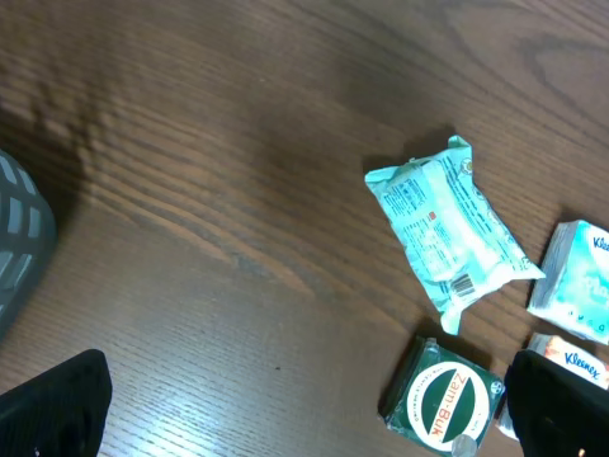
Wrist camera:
### Viewed from the camera, which direction does the printed barcode move if it trades places with the Kleenex pack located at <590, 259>: left or right?
Right

### If someone meant to list the pale green wipes packet located at <467, 258> and the Kleenex pack from left to right but mistakenly went right to left, which would they name first, the pale green wipes packet located at <467, 258> or the Kleenex pack?
The Kleenex pack

### Would shifting the gripper slightly leftward, as seen by the camera, bring it nearer to the printed barcode?
No

